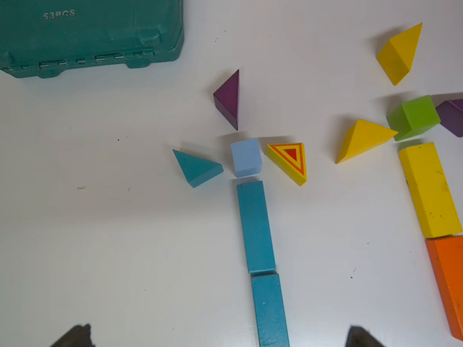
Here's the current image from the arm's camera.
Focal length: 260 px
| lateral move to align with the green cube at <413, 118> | 0.198 m to the right |
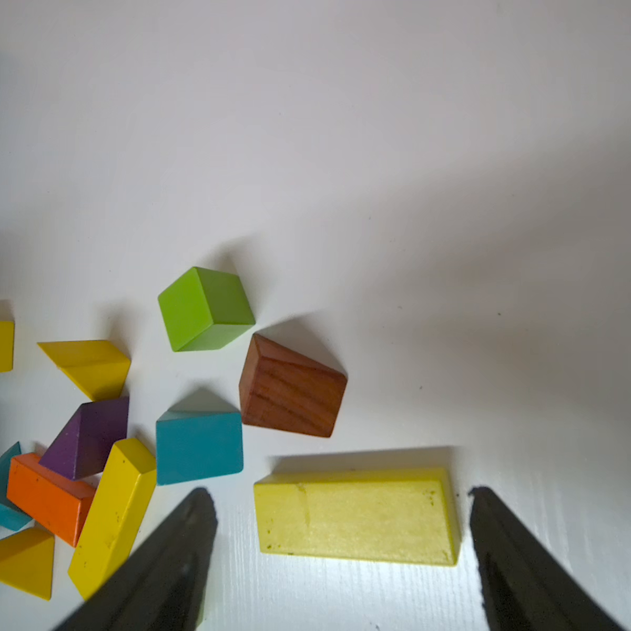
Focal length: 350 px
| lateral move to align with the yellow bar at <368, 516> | 0.013 m to the right |
